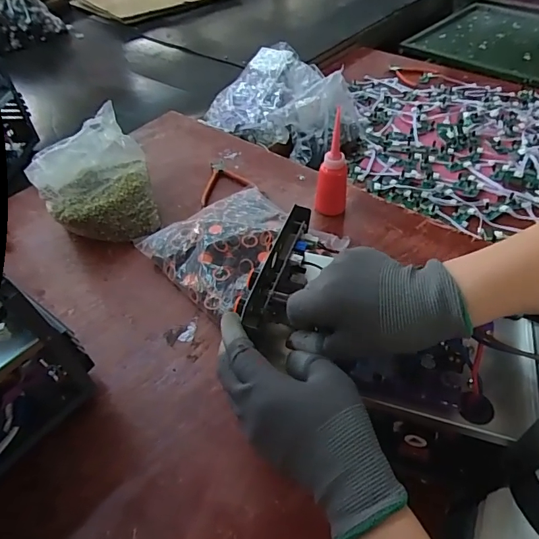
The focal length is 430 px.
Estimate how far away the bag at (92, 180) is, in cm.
65.5
